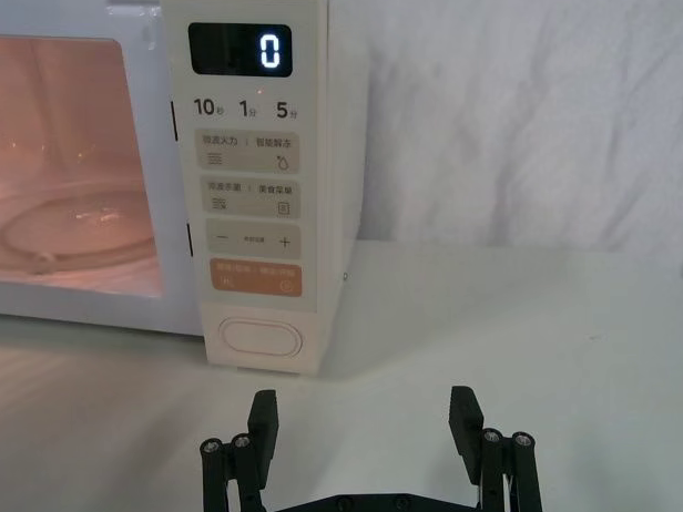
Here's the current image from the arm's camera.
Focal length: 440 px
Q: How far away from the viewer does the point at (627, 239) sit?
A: Looks like 594 mm.
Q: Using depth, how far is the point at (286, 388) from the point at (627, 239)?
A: Roughly 529 mm.
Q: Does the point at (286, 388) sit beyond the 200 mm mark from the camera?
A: Yes
